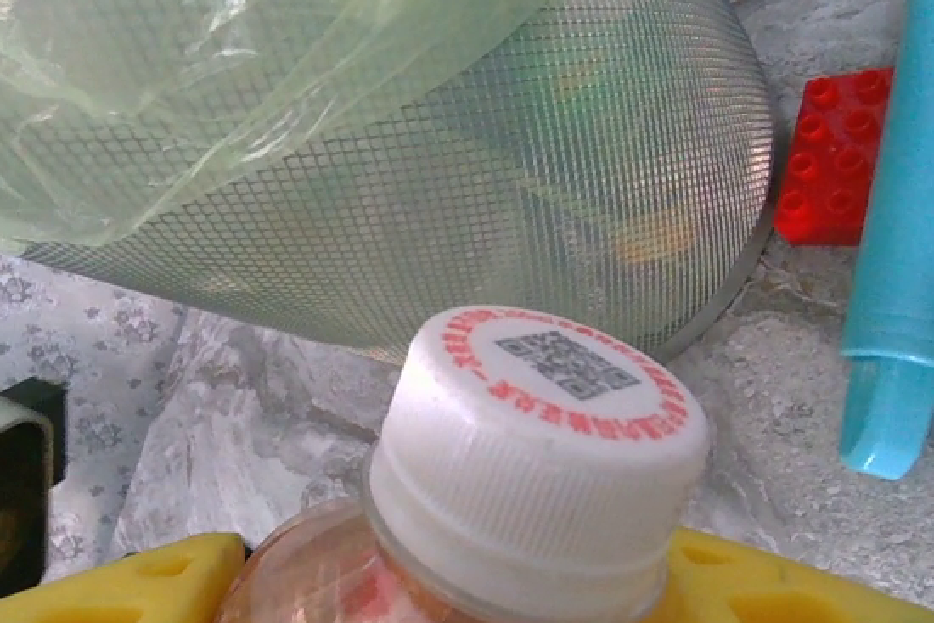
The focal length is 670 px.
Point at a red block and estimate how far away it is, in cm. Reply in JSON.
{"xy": [832, 157], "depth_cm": 24.4}
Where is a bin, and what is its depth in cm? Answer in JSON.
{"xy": [591, 207], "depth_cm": 20.3}
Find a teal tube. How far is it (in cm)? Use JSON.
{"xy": [914, 207], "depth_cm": 20.8}
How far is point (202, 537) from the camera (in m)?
0.087
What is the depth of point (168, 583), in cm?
7.4
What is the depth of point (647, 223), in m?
0.221
